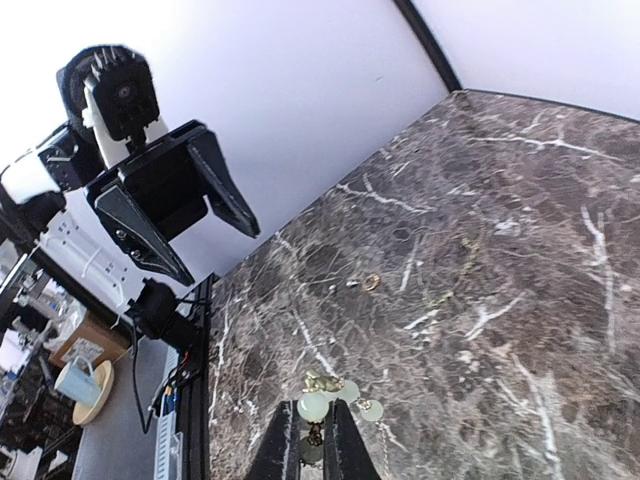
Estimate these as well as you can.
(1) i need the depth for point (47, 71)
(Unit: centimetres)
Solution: 50 centimeters
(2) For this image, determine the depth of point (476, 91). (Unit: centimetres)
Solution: 64 centimeters
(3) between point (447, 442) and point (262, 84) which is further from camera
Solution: Point (262, 84)
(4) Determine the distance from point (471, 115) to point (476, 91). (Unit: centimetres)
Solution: 15 centimeters
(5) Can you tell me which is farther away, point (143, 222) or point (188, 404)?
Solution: Point (188, 404)
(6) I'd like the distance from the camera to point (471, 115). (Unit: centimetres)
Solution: 55 centimeters
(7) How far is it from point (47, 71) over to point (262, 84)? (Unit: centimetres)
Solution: 47 centimeters
